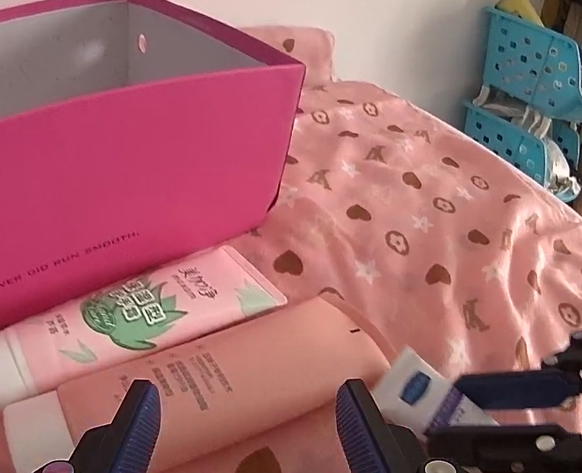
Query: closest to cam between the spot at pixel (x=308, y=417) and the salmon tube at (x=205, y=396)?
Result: salmon tube at (x=205, y=396)
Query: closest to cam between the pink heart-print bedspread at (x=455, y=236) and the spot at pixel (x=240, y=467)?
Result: spot at pixel (x=240, y=467)
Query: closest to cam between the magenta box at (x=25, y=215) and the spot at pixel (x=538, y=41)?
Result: magenta box at (x=25, y=215)
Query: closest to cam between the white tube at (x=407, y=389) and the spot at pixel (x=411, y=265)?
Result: white tube at (x=407, y=389)
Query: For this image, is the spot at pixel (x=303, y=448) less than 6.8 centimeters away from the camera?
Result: no
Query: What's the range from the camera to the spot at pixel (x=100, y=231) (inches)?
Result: 6.9
